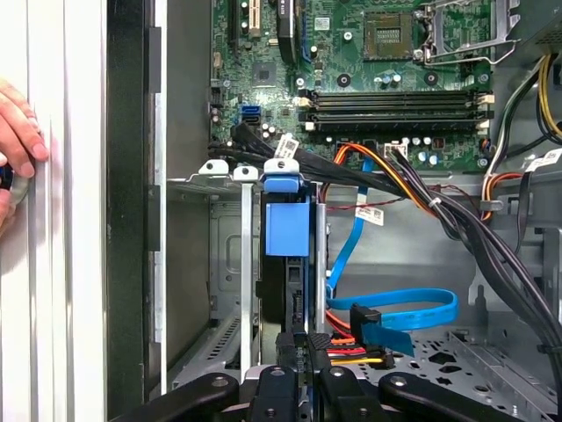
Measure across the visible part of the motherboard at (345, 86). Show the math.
Physical size ≈ 24.5 cm
Edges: (211, 86), (490, 86)
Size in the image = 490 - 211 = 279 px
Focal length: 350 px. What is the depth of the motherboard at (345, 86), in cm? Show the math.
Distance from the camera = focal length * physical size / size in the image = 350 * 24.5 / 279 = 30.7 cm
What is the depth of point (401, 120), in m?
0.285
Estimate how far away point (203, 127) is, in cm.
29.6
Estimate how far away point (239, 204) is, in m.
0.330
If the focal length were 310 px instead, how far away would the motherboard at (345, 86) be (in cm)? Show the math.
Distance from the camera = focal length * physical size / size in the image = 310 * 24.5 / 279 = 27.2 cm
